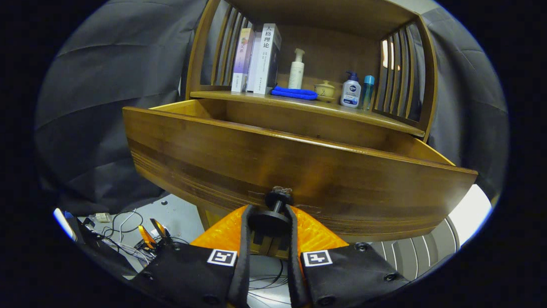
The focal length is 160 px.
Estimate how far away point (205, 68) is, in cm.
78.0
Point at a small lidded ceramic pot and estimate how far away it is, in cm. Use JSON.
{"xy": [325, 90], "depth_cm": 47.4}
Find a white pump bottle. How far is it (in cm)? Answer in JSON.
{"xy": [296, 70], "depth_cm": 46.2}
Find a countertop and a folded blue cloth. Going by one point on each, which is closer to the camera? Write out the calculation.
Countertop: at (309, 107), depth ≈ 27.1 cm
Folded blue cloth: at (294, 92), depth ≈ 43.4 cm
Comparison: 27.1 < 43.4
Closer to the camera: countertop
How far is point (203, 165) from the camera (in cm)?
15.6
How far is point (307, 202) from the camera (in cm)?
14.2
